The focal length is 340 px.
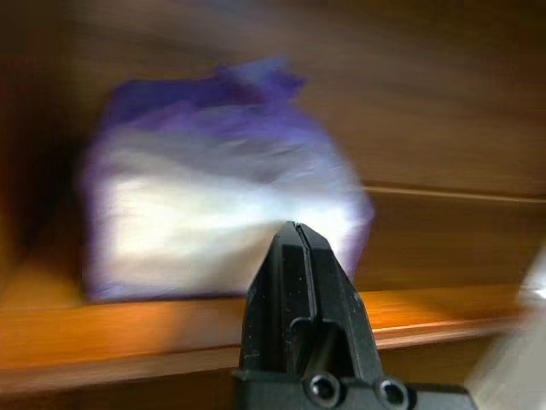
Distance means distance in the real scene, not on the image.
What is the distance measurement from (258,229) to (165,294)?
38 mm

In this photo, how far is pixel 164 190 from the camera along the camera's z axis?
10.4 centimetres

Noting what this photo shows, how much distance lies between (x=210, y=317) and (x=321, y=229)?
49 mm

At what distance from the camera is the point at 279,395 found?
0.191 feet

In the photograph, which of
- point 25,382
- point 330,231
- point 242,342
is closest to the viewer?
point 242,342

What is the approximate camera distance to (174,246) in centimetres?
10.9

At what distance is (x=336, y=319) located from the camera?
70mm

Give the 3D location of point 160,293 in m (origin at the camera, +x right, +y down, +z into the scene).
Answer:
(-0.038, 0.029, 0.113)

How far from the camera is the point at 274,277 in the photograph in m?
0.080

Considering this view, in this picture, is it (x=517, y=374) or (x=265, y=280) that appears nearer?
(x=265, y=280)

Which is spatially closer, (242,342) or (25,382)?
(242,342)

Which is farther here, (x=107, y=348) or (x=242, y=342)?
(x=107, y=348)

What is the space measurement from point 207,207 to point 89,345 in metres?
0.053

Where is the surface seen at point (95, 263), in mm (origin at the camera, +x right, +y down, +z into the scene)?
(-59, 19, 110)

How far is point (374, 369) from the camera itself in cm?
6.7

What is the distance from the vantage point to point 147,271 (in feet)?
0.358

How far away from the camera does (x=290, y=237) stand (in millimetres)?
98

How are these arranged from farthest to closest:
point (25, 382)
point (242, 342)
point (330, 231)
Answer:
1. point (330, 231)
2. point (25, 382)
3. point (242, 342)

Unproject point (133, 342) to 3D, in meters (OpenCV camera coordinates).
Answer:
(-0.041, 0.041, 0.099)

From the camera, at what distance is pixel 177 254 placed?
0.110 metres

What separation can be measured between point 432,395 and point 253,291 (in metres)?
0.042

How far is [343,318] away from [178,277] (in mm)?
62
